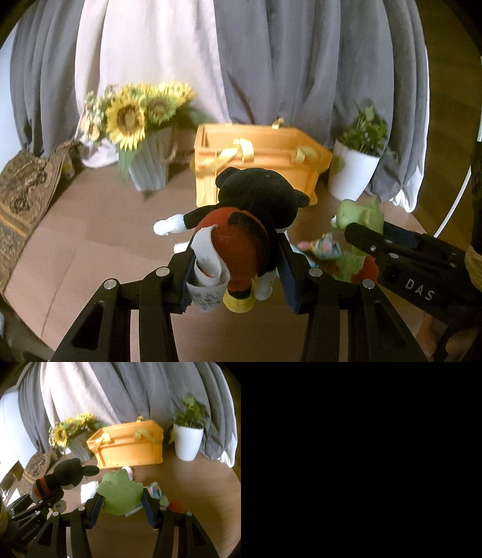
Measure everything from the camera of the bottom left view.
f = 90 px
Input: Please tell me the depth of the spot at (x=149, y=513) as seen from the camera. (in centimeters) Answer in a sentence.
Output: In camera coordinates, the spot at (x=149, y=513) has a depth of 7.4 cm.
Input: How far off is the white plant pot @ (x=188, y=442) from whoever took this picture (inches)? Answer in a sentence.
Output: Seen from the camera, the white plant pot @ (x=188, y=442) lies at a depth of 11.1 in.
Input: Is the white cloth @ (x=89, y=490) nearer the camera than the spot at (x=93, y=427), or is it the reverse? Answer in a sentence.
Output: Between the white cloth @ (x=89, y=490) and the spot at (x=93, y=427), the lens is nearest to the white cloth @ (x=89, y=490).
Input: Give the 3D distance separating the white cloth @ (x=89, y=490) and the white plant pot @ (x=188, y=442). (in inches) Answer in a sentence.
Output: The distance of the white cloth @ (x=89, y=490) from the white plant pot @ (x=188, y=442) is about 16.5 in.
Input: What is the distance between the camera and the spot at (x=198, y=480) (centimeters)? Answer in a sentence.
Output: Seen from the camera, the spot at (x=198, y=480) lies at a depth of 24.7 cm.
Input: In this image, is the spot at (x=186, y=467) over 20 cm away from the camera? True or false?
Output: True
